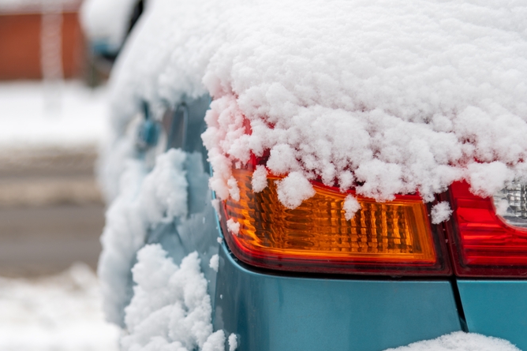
Query: How far into the scene is the amber turn signal lens seen at x=331, y=233, counting from the camera, in cm? Answer in JSON.
Result: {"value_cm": 91.6}
